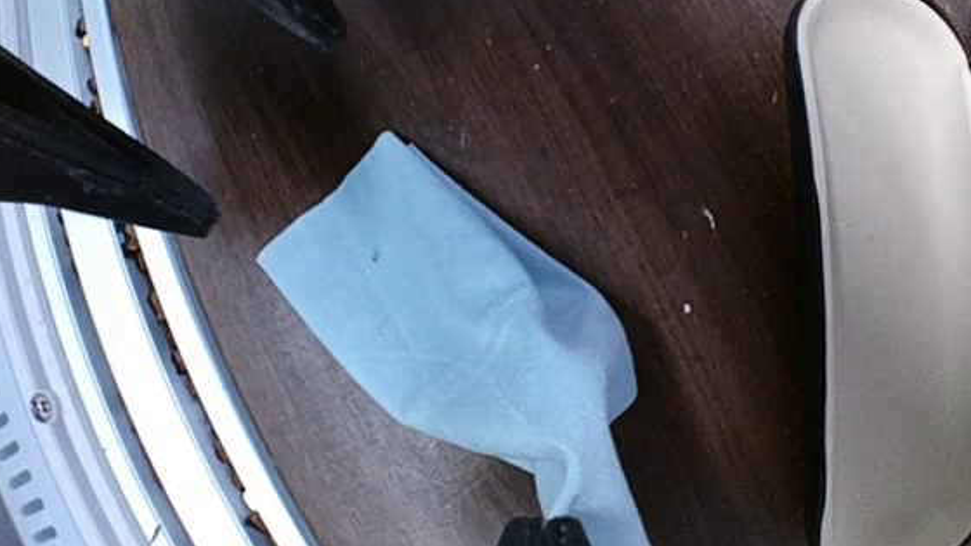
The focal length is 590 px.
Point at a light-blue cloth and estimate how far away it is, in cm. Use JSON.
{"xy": [486, 347], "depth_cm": 12.6}
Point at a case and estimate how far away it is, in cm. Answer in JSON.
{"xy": [937, 151], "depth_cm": 13.6}
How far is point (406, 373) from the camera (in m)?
0.134
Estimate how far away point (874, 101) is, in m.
0.138
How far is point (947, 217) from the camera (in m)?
0.134
